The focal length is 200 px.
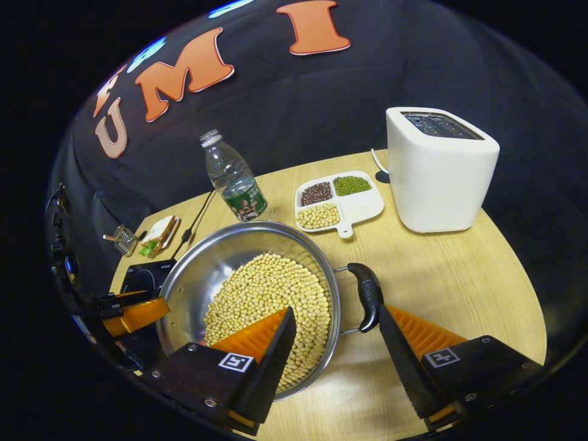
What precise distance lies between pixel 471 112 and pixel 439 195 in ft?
1.737

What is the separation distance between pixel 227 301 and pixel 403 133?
350 mm

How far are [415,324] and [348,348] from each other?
0.112 meters

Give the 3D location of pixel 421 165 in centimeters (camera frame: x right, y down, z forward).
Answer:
(13.4, -7.0, 17.1)

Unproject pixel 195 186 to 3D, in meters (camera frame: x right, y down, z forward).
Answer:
(-0.383, -0.145, 0.673)

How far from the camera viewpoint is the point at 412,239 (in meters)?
0.238

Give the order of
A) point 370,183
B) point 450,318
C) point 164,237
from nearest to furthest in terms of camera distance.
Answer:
point 450,318 < point 370,183 < point 164,237

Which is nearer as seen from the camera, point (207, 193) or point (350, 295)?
point (350, 295)

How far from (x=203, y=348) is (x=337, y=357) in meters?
0.157

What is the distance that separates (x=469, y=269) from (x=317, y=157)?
0.522 meters

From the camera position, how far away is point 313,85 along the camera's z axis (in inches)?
15.61

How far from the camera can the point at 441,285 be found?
0.562ft

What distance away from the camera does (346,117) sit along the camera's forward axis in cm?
46.5

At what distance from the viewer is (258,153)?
1.890ft

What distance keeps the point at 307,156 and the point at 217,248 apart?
0.421 m

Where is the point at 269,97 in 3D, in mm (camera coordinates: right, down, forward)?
(-86, -376, 433)

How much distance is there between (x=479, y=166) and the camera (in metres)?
0.136

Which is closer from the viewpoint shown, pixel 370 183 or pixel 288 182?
pixel 370 183

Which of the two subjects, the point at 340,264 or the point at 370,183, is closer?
the point at 340,264

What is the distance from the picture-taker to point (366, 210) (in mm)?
294

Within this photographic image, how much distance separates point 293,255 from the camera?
25.8 centimetres

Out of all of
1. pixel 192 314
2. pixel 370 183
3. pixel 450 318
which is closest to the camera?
pixel 450 318

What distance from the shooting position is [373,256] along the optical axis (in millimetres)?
243
